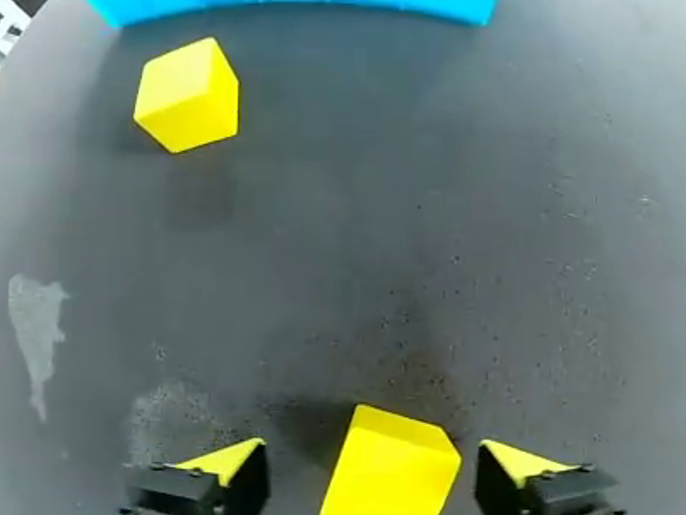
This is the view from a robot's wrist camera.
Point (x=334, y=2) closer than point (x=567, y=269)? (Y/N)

N.

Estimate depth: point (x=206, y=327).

~4.7 in.

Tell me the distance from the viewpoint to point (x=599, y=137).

~4.8 in.

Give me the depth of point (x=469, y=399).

~4.2 in.

